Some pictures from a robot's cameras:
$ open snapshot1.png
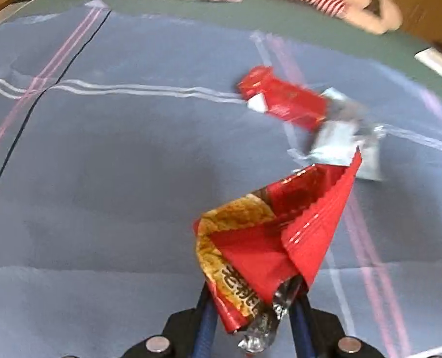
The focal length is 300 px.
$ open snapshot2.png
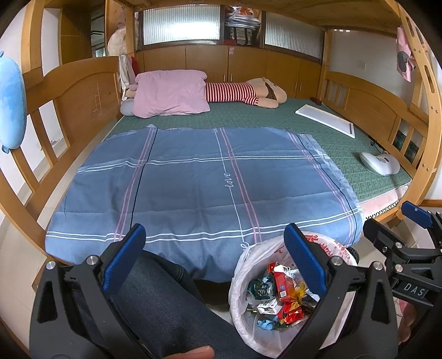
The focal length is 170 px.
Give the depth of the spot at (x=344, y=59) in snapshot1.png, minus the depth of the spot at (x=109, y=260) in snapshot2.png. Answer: 18.7 inches
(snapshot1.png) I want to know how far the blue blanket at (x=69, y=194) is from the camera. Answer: about 8.5 inches
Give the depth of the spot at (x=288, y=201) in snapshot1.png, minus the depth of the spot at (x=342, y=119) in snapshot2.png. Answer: -41.2 inches
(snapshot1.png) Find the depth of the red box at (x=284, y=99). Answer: about 12.8 inches
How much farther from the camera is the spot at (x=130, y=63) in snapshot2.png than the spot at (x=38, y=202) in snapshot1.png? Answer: 32.2 inches
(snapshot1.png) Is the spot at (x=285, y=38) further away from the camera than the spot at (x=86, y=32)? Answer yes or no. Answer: yes
